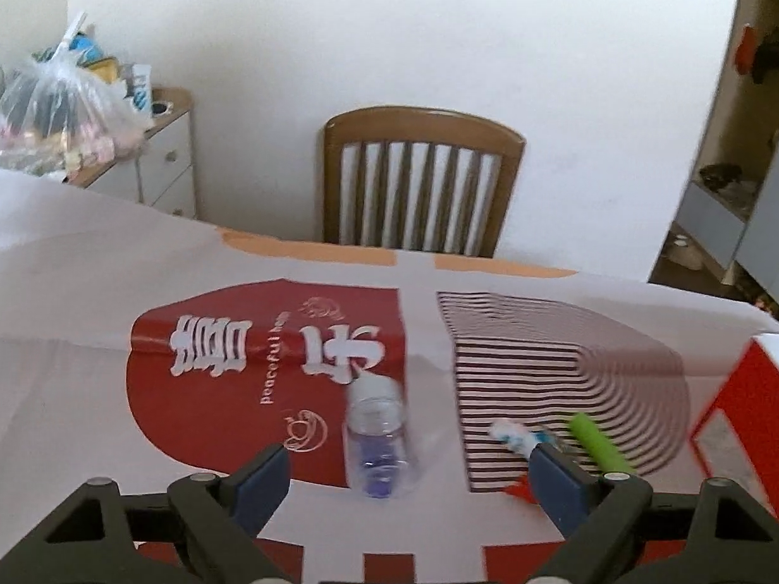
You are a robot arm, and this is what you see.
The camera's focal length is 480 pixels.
Suppose two grippers wait at opposite side edges of the image. Which one, right or left, has the longer reach to the green tube?
=> left
Sweeping the small bottle seen at <378, 459> closer to the green tube: fingers go on which side of the small bottle seen at <378, 459>, right or left, in the camera view?
=> left
